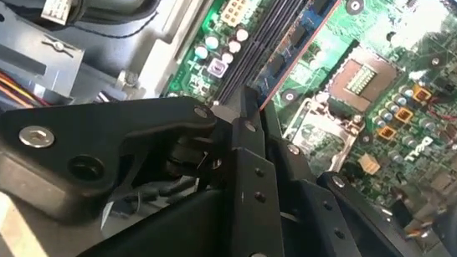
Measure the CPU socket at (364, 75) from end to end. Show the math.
Actual size ≈ 4.0 cm
Endpoints: (344, 102), (380, 56)
Apparent size = √((380 − 344)² + (102 − 56)²) = 58 px
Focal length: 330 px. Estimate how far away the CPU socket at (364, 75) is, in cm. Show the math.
Depth = focal length × actual size ÷ apparent size = 330 × 4.0 ÷ 58 = 22.8 cm
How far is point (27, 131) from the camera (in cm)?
6.9
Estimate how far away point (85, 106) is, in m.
0.085
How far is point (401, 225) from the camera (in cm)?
28.3
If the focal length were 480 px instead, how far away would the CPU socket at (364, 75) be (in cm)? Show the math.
Depth = focal length × actual size ÷ apparent size = 480 × 4.0 ÷ 58 = 33.1 cm
